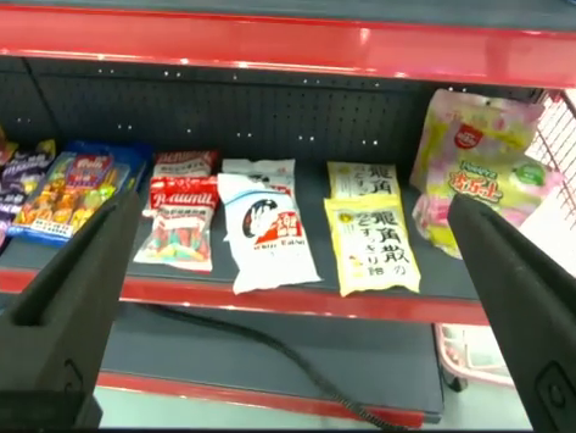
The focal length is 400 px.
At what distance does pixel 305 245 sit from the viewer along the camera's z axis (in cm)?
63.9

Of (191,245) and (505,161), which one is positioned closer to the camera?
(505,161)

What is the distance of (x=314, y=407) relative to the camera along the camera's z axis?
35.78 inches

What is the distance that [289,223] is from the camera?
2.101 ft

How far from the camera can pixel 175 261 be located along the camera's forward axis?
634 mm

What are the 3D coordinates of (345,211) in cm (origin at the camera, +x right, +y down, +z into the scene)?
(9.9, -0.7, 70.4)

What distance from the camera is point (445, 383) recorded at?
1.01 m

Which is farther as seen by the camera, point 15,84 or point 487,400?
point 487,400

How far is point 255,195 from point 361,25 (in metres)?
0.37

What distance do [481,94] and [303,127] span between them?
29.6 centimetres

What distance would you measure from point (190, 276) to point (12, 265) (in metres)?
0.30

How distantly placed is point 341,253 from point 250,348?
434 mm

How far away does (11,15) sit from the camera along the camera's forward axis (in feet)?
1.07

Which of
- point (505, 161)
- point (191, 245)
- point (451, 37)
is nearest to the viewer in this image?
point (451, 37)

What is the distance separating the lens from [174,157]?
0.78 metres

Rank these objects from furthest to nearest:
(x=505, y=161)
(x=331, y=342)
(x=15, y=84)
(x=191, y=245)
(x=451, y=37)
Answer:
(x=331, y=342), (x=15, y=84), (x=191, y=245), (x=505, y=161), (x=451, y=37)

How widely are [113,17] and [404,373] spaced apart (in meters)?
0.91

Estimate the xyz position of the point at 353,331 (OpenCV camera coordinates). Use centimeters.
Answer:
(16.1, 28.2, 99.1)

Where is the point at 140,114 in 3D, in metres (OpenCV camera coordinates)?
(-0.277, -0.192, 0.749)

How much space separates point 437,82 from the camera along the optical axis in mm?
668

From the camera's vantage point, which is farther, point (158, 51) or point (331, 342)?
point (331, 342)

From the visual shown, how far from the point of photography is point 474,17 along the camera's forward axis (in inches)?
12.50

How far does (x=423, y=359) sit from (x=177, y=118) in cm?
77.0
